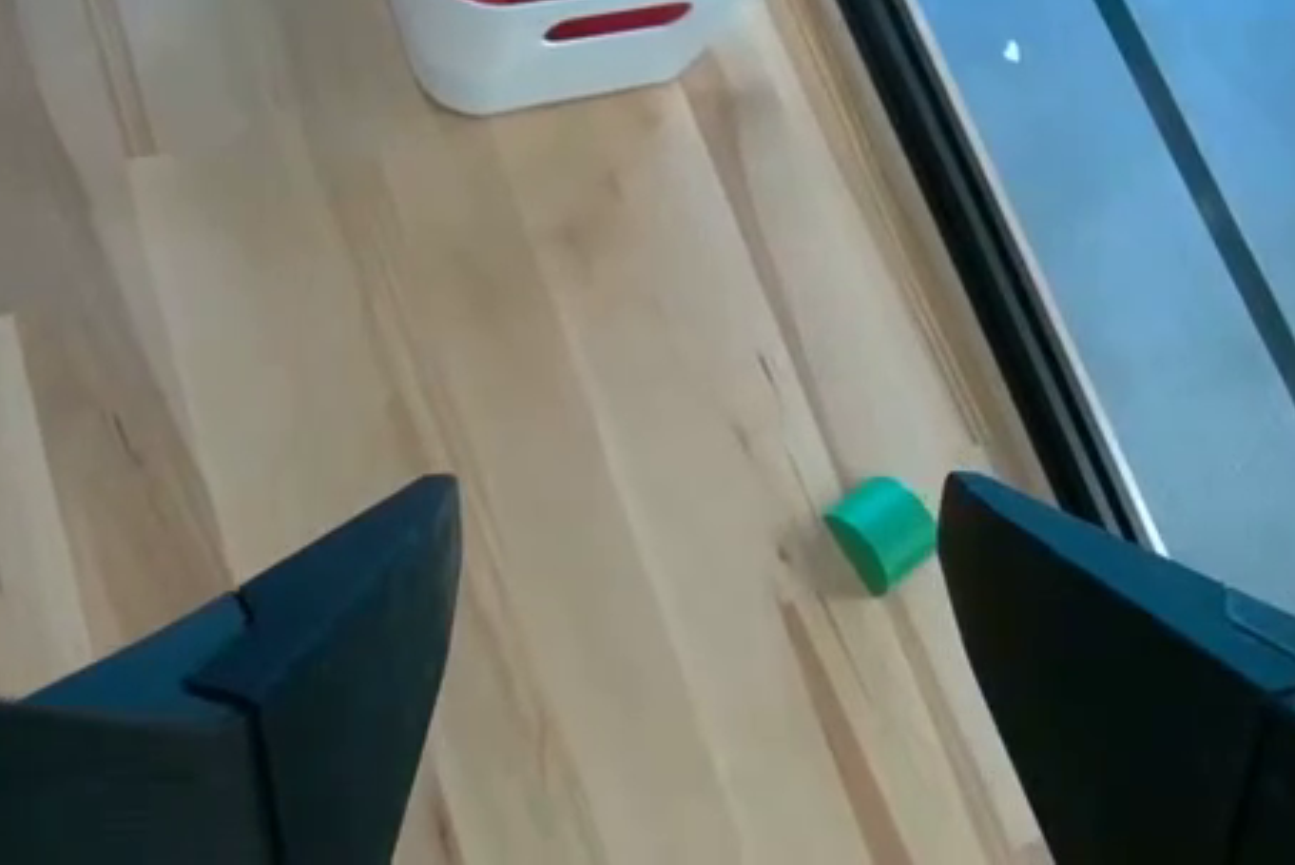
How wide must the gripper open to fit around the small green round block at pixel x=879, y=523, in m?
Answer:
0.034 m
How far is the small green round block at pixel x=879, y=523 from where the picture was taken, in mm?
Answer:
353 mm
